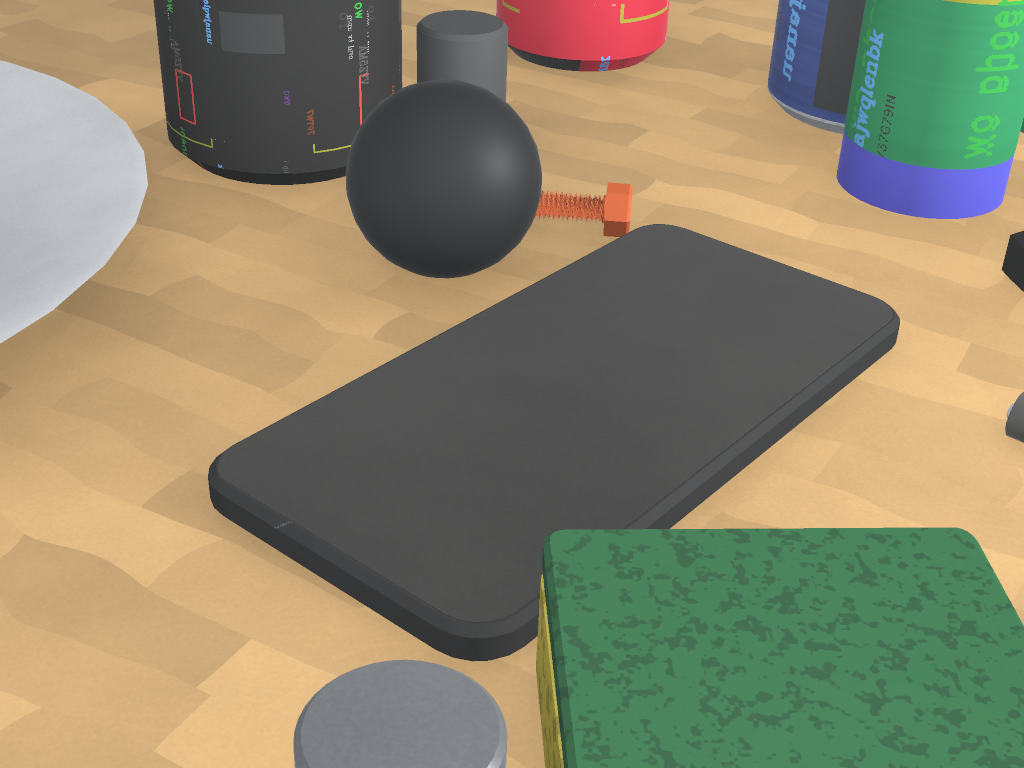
### Is the phone located at <548, 429> nearer the camera than the spot at <291, 697> is?
no

### Checking: how far is the ball located at <443, 178> from my camera right now? A rough figure will do. Reply in plain English.
It's 312 mm away.

### What depth would a depth sensor at the camera report for the spot at <59, 296>? A rough figure will do. Reply in plain English.
I'd say 290 mm.

### Compare the depth of the spot at <695, 297> and the spot at <191, 665>. Which is farther? Reply in plain English.
The spot at <695, 297> is the farther one.

### Given 100 mm, is the spot at <424, 717> nearer the camera than that?
no

### For this image, determine the depth of the spot at <651, 762>. A rough figure will do. Reply in plain English.
I'd estimate 172 mm.

### Distance of the spot at <695, 297> relative to the phone located at <548, 429>? A rough figure will do. Reply in plain English.
~68 mm

